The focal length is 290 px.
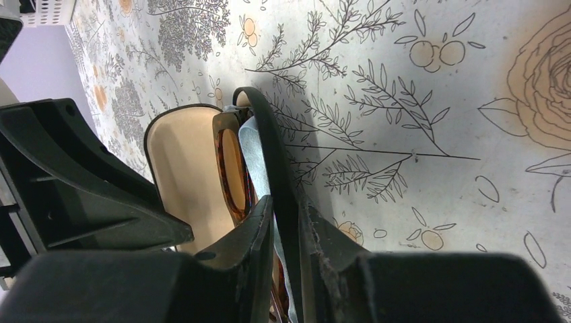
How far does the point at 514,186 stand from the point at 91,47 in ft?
1.807

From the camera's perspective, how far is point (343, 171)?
0.151 meters

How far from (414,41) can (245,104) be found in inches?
4.07

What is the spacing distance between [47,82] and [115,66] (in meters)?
0.302

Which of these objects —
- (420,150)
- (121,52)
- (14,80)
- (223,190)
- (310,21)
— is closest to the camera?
(420,150)

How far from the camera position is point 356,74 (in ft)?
0.424

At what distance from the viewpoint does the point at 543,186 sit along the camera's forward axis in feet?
0.302

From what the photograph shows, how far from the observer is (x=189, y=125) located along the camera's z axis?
0.188 m

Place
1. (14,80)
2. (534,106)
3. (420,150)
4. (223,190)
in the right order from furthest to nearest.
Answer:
(14,80)
(223,190)
(420,150)
(534,106)

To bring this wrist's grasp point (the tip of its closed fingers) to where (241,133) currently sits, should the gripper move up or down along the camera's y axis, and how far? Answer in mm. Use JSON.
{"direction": "up", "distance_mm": 36}

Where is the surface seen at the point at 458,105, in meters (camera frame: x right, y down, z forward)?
(0.061, -0.021, 0.103)

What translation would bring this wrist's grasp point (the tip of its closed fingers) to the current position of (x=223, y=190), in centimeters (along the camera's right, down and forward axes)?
(-3.9, -0.3, 2.9)

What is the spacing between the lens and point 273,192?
13.8cm

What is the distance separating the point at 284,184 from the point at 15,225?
0.498 ft

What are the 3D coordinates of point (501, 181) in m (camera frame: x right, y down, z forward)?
(0.074, 0.006, 0.100)

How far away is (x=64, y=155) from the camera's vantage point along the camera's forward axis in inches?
6.52

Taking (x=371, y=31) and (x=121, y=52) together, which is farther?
(x=121, y=52)

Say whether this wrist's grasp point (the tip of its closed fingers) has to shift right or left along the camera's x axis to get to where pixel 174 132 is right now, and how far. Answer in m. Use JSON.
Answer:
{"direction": "left", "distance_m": 0.072}

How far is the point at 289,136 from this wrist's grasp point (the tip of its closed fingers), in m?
0.042

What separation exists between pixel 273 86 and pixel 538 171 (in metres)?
0.128

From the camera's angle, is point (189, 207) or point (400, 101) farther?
point (189, 207)

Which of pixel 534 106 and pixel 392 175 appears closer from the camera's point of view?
pixel 534 106

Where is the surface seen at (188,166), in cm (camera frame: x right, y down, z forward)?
(-6.6, 0.1, 19.1)

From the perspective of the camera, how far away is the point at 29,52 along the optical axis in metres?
0.542

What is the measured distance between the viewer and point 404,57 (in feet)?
0.367

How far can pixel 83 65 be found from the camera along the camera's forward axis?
525 mm

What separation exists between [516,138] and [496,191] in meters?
0.020
